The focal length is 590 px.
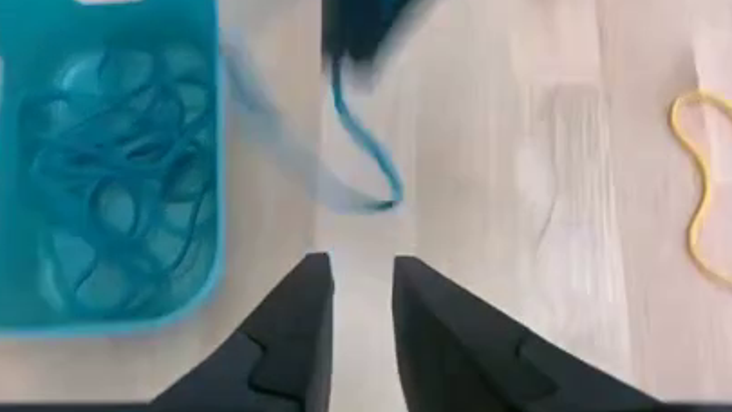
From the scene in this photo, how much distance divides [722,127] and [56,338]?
0.329 m

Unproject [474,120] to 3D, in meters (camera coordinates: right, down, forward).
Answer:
(0.052, -0.042, 0.294)

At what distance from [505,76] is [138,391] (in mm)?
229

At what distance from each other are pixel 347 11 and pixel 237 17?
0.194 meters

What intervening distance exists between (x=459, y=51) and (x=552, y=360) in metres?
0.253

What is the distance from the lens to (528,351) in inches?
2.89

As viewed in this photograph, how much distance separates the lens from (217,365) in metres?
0.065

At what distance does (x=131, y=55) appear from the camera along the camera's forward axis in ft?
0.923

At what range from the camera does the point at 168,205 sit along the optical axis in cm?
26.6

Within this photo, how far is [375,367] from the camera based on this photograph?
0.258 meters

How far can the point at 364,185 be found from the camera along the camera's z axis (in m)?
0.280

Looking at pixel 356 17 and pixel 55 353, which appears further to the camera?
pixel 55 353

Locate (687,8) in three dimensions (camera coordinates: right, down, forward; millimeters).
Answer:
(168, -104, 320)

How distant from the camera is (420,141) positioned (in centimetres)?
28.9

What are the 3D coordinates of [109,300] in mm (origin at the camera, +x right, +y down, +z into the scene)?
(-114, 42, 251)

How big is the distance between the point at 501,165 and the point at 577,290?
66 millimetres

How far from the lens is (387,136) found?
28.8 centimetres

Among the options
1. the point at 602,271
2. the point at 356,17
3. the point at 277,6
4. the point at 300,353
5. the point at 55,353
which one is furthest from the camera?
the point at 277,6

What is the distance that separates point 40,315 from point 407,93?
196mm

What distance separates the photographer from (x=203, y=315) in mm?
258

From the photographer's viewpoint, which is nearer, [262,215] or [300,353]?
[300,353]

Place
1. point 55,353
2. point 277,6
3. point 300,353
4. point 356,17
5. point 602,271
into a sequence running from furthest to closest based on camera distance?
point 277,6
point 602,271
point 55,353
point 356,17
point 300,353

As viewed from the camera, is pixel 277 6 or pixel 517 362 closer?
pixel 517 362
